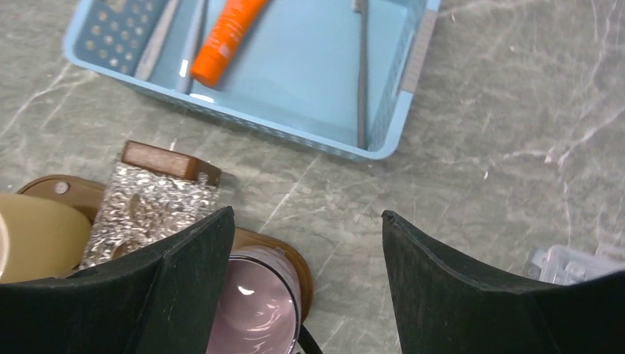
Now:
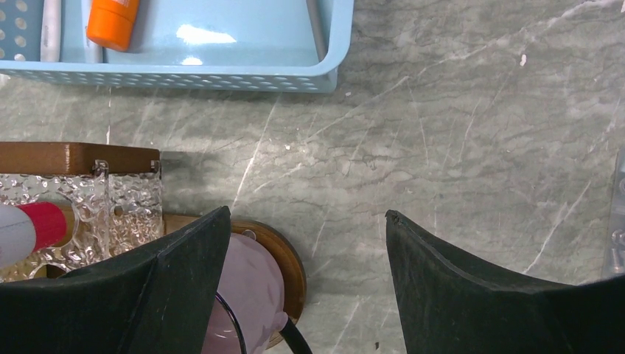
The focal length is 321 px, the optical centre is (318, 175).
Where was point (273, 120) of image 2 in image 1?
[311, 170]
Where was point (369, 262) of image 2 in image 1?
[358, 291]
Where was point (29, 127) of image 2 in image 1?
[102, 120]
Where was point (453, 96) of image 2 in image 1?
[439, 187]
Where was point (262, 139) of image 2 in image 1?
[299, 182]
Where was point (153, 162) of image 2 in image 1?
[217, 179]
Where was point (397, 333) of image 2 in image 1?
[366, 350]
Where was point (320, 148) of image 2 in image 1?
[341, 199]
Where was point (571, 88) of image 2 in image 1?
[510, 201]
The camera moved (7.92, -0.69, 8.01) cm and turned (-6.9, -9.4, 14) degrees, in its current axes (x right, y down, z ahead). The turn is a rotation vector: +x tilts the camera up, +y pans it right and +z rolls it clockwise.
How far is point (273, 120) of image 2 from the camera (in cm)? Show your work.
Same point in image 1: (311, 170)
Lens distortion: small
With the camera's turn undone = (311, 170) rotated by (6.9, 9.4, -14) degrees = (358, 127)
Disparity in x = 358 - 273 = 85 px
Pixels from centre = 358 - 318 = 40 px
Depth = (focal length * move right - pixels from centre * move ahead) / disparity = (321 * 7.92 - 40 * 8.01) / 85 = (2542.32 - 320.4) / 85 = 2221.92 / 85 = 26.1 cm
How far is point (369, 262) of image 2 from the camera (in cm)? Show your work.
Same point in image 1: (358, 291)
Lens distortion: small
With the camera's turn undone = (358, 291) rotated by (6.9, 9.4, -14) degrees = (433, 234)
Disparity in x = 433 - 369 = 64 px
Pixels from centre = 433 - 318 = 115 px
Depth = (focal length * move right - pixels from centre * move ahead) / disparity = (321 * 7.92 - 115 * 8.01) / 64 = (2542.32 - 921.15) / 64 = 1621.17 / 64 = 25.3 cm
